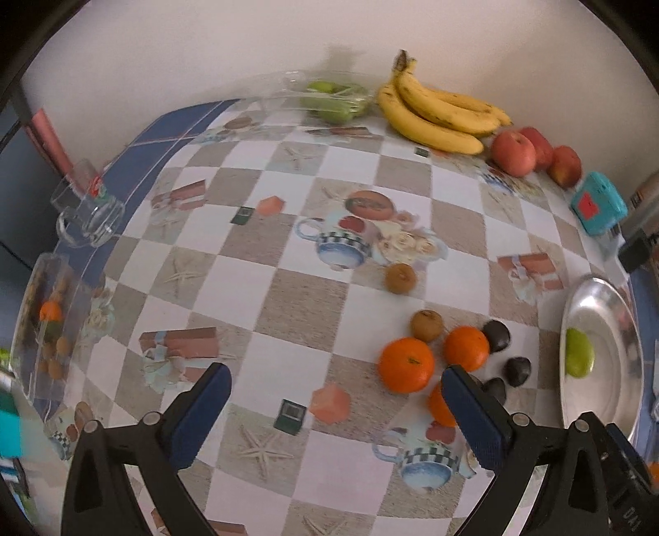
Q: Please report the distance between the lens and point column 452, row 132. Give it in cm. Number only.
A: 27.1
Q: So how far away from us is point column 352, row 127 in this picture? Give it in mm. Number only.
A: 320
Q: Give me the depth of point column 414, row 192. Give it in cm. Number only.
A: 25.8
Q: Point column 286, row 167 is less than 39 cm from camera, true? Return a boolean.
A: True
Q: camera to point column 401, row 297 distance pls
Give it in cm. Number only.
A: 21.0
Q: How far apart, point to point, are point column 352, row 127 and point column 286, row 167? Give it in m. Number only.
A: 0.133
